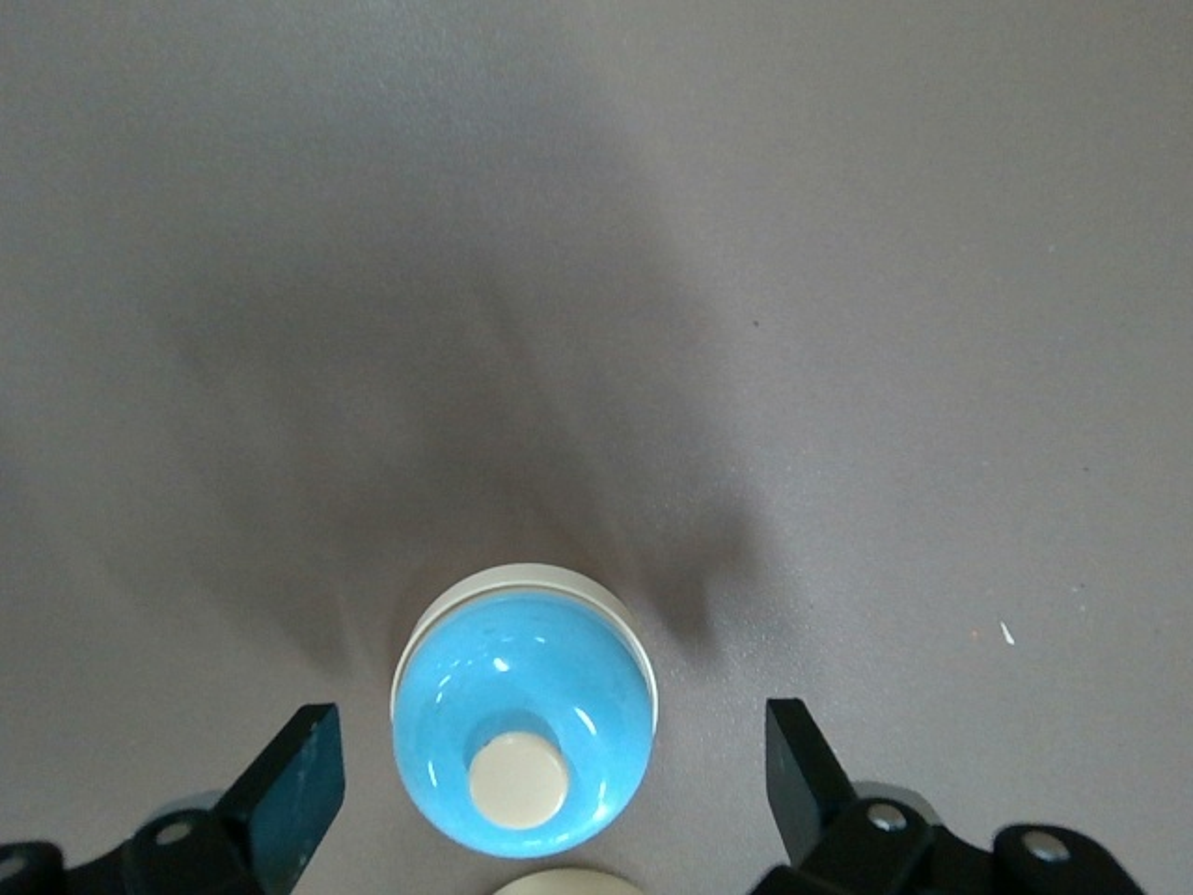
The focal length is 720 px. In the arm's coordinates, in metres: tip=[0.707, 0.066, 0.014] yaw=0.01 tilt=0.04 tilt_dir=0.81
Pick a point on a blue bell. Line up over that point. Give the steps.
Blue bell: at (524, 709)
Spot straight below the gripper: (553, 713)
Offset right in the picture ≈ -0.005 m
Offset up in the picture ≈ 0.010 m
Picture right, in the arm's axes = (cos(yaw), sin(yaw)) = (cos(0.01), sin(0.01)) = (1.000, 0.010)
Picture up, in the arm's axes = (-sin(yaw), cos(yaw)) = (-0.010, 1.000)
Move = offset right × picture right + offset up × picture up = -0.005 × (1.000, 0.010) + 0.010 × (-0.010, 1.000) = (-0.005, 0.010) m
New position = tip + move = (0.707, 0.066) + (-0.005, 0.010) = (0.702, 0.076) m
Length of the move = √((-0.005)² + 0.010²) = 0.011 m
Lined up already (within 0.02 m)? 0.011 < 0.02, so yes
